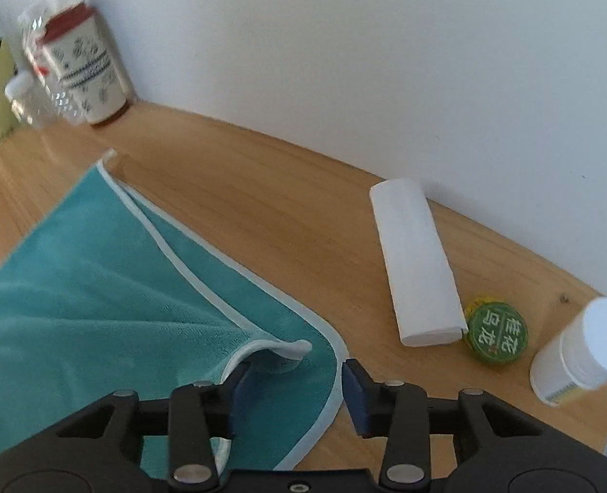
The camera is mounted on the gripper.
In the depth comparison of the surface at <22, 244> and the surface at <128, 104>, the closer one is the surface at <22, 244>.
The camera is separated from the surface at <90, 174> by 36.8 centimetres.
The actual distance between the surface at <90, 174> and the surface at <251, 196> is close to 22.2 centimetres.
